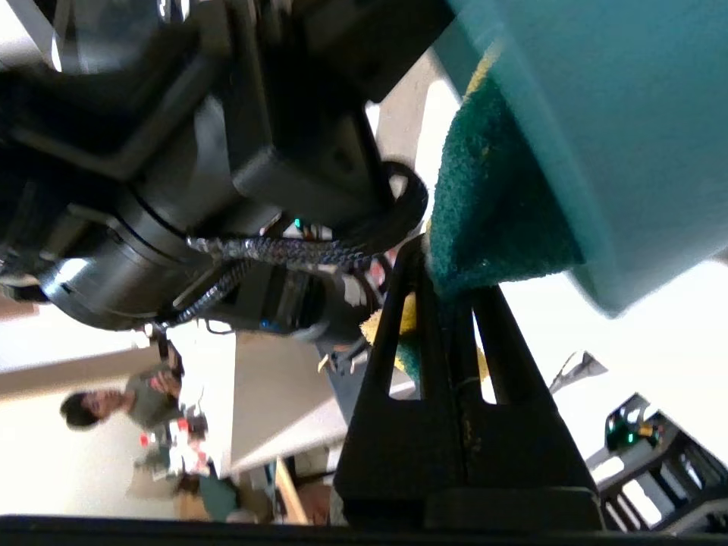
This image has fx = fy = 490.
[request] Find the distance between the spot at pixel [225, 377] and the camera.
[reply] 1.51 metres.
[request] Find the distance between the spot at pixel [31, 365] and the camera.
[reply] 3.30 metres.
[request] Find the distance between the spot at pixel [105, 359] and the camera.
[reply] 3.41 metres.
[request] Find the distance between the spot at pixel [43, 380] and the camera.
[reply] 3.20 metres.
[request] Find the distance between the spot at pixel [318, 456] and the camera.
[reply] 2.08 metres.
